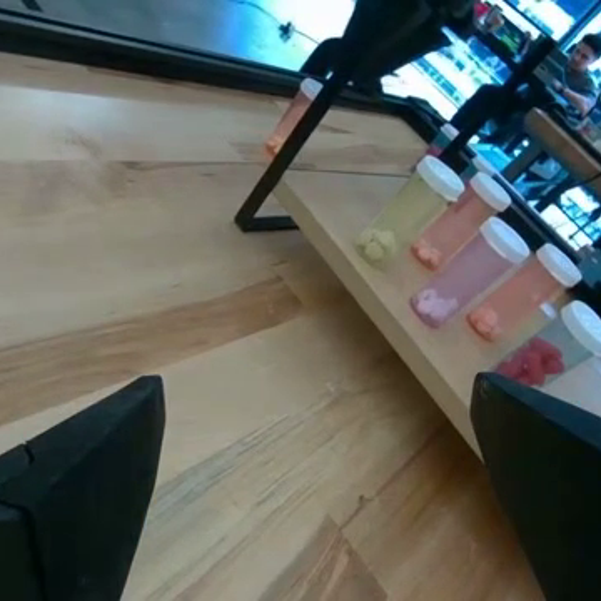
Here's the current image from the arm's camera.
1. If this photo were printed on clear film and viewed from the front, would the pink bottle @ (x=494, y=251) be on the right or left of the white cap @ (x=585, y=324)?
left
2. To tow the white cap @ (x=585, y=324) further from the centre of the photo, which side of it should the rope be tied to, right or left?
right
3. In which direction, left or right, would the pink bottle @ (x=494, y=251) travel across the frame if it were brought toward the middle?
left
